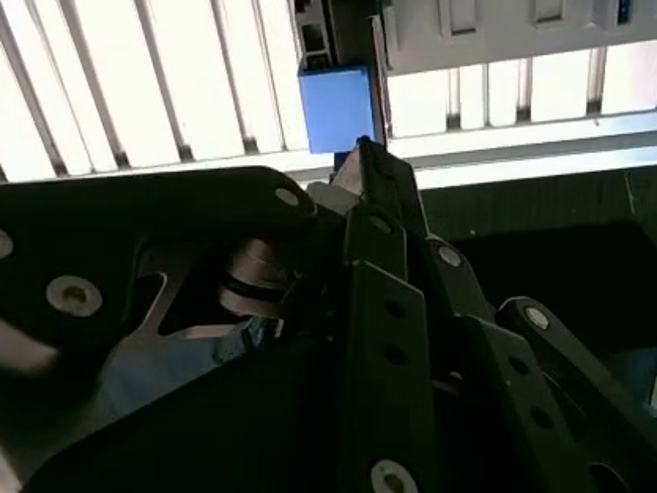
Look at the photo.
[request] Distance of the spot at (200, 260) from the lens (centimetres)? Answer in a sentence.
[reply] The distance from the camera to the spot at (200, 260) is 10.3 centimetres.
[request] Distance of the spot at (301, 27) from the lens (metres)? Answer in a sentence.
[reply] The distance from the camera to the spot at (301, 27) is 0.177 metres.
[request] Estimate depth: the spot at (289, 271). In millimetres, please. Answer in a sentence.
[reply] Along the camera's viewing axis, the spot at (289, 271) is 111 millimetres out.
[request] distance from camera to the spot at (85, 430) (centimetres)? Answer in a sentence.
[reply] From the lens, the spot at (85, 430) is about 7.4 centimetres away.
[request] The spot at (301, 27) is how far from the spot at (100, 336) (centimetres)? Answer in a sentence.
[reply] Measured point to point, the spot at (100, 336) and the spot at (301, 27) are 12.9 centimetres apart.
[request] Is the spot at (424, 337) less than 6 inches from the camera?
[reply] yes
